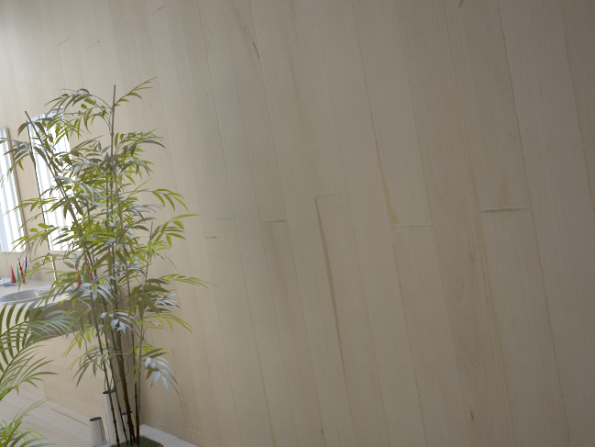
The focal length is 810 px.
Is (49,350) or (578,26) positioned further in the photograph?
(49,350)

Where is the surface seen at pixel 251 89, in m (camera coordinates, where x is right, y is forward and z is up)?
(-0.18, 3.13, 0.52)

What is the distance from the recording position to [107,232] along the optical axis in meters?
3.28

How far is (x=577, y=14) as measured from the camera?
202 centimetres

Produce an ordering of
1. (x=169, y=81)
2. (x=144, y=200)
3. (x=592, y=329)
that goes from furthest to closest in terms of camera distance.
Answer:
1. (x=144, y=200)
2. (x=169, y=81)
3. (x=592, y=329)

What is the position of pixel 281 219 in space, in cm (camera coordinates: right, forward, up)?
(-6, 313, 1)

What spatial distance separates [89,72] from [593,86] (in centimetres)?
294

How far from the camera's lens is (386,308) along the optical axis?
109 inches

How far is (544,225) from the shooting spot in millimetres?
2215

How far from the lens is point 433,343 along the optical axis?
262 cm

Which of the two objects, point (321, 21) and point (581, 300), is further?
point (321, 21)

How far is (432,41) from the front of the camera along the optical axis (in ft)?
7.83

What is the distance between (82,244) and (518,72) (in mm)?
1739

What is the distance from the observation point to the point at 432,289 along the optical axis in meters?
2.58

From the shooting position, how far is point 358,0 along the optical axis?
2592mm

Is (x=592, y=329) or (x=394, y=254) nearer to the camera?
(x=592, y=329)

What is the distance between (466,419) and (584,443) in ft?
1.32

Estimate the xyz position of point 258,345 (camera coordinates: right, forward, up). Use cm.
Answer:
(-16, 343, -51)

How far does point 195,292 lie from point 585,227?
6.78 feet

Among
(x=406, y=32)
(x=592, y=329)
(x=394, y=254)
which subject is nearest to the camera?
(x=592, y=329)

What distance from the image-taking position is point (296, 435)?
3329 mm

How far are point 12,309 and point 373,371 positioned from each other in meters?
1.36

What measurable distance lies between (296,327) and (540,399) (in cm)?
109
